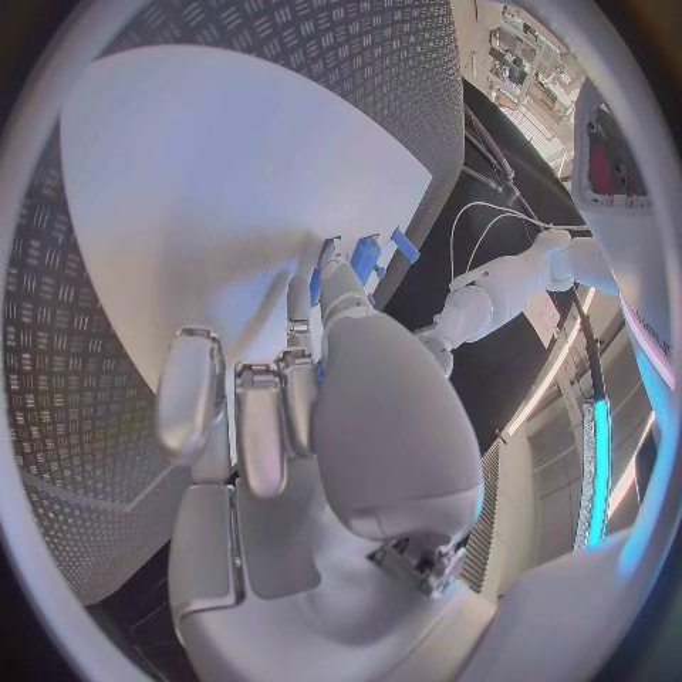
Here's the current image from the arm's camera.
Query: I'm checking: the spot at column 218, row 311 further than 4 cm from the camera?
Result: Yep.
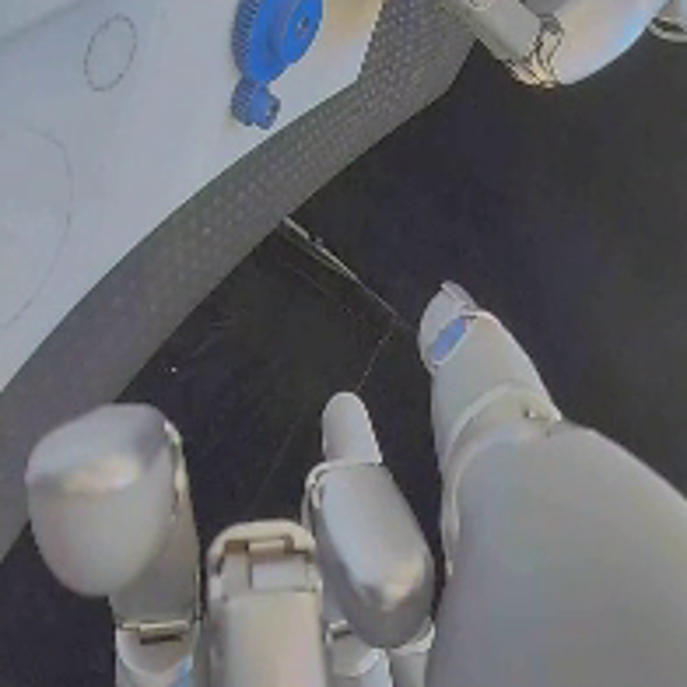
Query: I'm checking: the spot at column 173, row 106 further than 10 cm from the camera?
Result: Yep.
